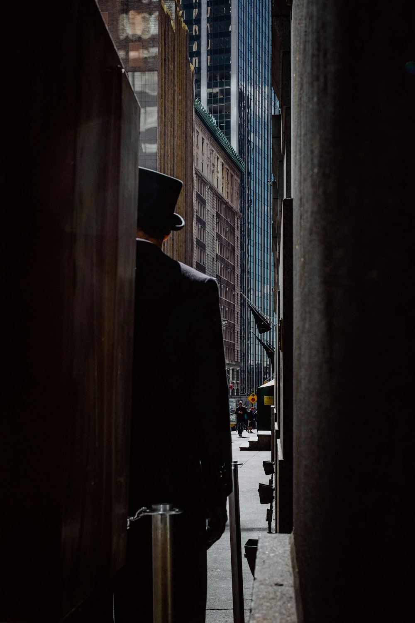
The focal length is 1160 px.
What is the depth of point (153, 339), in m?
3.00
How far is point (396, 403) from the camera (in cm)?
282.3
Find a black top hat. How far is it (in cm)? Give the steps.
Pixel: (159, 200)
Endpoints: (149, 169), (170, 230)
Span in pixels = sqrt((170 - 149)^2 + (230 - 169)^2) = 65 px
Physical span ≈ 17.0 cm
Depth = focal length * physical span / span in pixels = 1160 * 17.0 / 65 = 303.4 cm
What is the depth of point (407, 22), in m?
2.83
